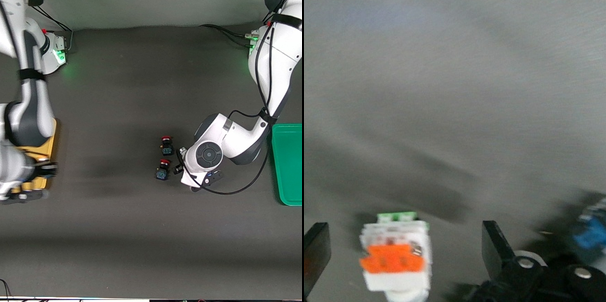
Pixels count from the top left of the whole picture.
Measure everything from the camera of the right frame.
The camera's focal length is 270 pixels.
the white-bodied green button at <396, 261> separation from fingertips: 2 centimetres.
